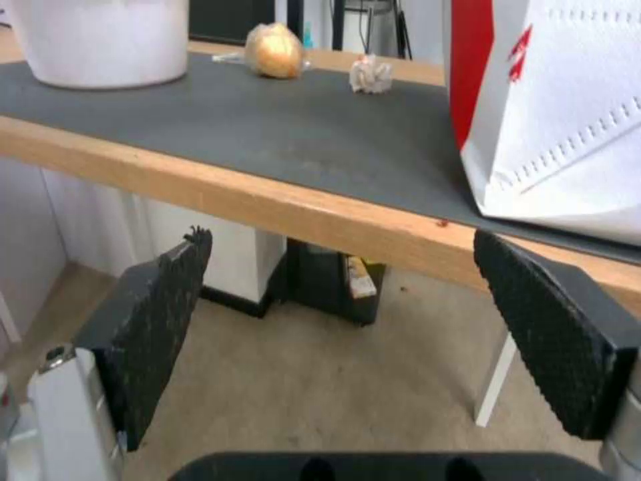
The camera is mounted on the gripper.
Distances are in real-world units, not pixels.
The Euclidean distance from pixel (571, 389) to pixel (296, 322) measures 1167mm.
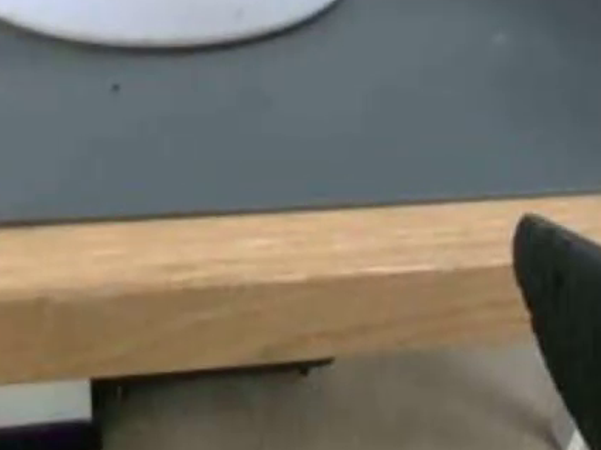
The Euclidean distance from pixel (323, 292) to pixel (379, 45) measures 123mm.
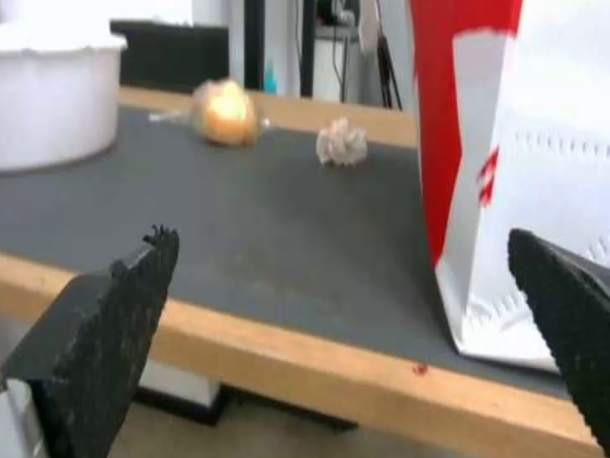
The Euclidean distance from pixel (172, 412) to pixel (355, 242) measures 1032mm.
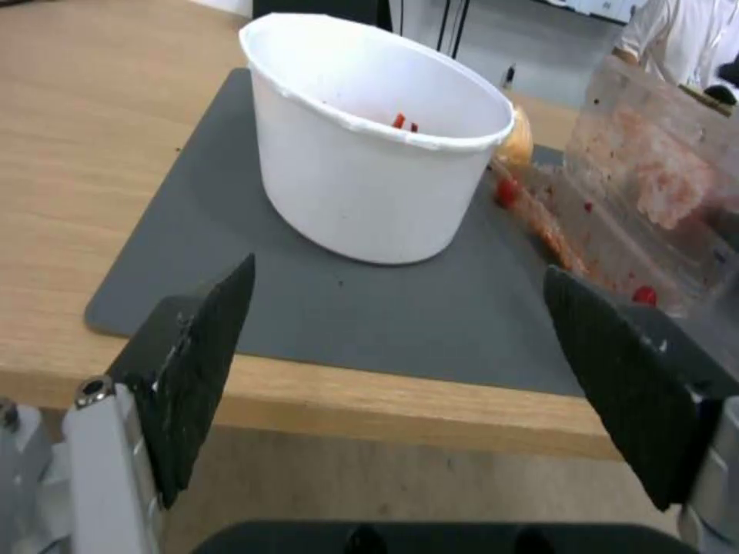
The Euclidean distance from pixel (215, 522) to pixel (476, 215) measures 838mm.
